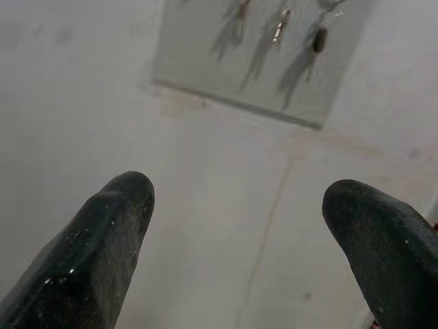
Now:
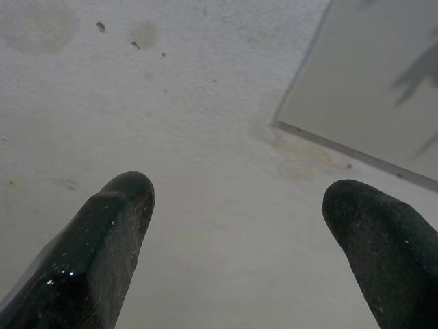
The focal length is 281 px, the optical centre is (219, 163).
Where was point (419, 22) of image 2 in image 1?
[212, 17]
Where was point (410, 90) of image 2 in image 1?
[220, 53]
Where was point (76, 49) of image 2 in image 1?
[34, 48]
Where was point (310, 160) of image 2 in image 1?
[180, 102]
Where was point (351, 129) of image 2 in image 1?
[197, 80]
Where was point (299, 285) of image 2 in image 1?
[198, 197]
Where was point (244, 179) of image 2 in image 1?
[145, 120]
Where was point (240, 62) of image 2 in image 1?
[128, 47]
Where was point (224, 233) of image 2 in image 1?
[141, 162]
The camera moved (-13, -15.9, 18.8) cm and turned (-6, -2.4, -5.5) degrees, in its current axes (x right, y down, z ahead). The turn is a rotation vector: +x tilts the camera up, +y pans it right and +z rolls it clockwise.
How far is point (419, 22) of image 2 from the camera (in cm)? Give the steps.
Match in image 1: (212, 17)
Lens distortion: small
Without the rotation = (212, 17) rotated by (6, 2.4, 5.5) degrees = (240, -22)
Parallax in x = 240 - 419 = -179 px
Pixels from centre = 240 - 219 = 21 px
Depth = (focal length · move right - pixels from centre · move ahead) / parallax = (281 · (-13) - 21 · 18.8) / (-179) = (-3653 - 394.8) / (-179) = -4047.8 / (-179) = 22.6 cm
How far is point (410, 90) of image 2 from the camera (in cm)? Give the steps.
Match in image 1: (220, 53)
Lens distortion: small
Without the rotation = (220, 53) rotated by (6, 2.4, 5.5) degrees = (245, 18)
Parallax in x = 245 - 410 = -165 px
Pixels from centre = 245 - 219 = 26 px
Depth = (focal length · move right - pixels from centre · move ahead) / parallax = (281 · (-13) - 26 · 18.8) / (-165) = (-3653 - 488.8) / (-165) = -4141.8 / (-165) = 25.1 cm
